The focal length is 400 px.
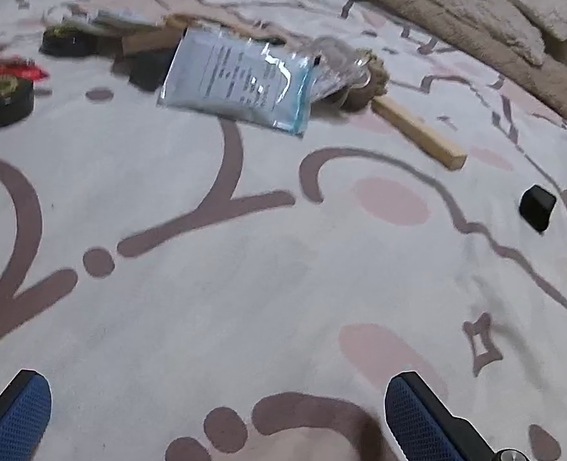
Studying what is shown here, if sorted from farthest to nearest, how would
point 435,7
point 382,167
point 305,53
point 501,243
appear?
point 435,7 > point 305,53 > point 382,167 > point 501,243

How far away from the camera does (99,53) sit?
0.946ft

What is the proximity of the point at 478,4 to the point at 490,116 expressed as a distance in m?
0.44

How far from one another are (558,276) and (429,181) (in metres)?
0.11

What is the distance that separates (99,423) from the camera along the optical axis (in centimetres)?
9.4

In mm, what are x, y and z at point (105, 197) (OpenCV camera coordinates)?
(-78, -15, 163)

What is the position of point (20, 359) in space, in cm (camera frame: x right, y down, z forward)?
(-8.0, 3.9, 9.9)

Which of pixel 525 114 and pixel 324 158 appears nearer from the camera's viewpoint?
pixel 324 158

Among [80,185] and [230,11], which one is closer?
[80,185]

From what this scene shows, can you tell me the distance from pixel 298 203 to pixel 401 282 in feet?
0.20

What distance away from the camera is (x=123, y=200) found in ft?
0.54

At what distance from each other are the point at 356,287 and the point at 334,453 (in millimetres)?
70

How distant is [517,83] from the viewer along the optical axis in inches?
24.83

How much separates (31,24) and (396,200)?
37.0 cm

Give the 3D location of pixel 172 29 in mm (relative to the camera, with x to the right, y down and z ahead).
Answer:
(-75, -149, 256)

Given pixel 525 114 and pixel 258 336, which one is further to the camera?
pixel 525 114

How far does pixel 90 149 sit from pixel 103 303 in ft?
0.33

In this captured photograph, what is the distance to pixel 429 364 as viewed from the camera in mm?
141

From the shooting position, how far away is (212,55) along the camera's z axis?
248 mm

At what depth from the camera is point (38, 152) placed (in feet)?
0.57

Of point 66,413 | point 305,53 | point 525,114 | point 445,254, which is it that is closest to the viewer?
point 66,413

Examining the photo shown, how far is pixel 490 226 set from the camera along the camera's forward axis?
0.742ft

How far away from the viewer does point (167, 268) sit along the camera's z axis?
143 millimetres
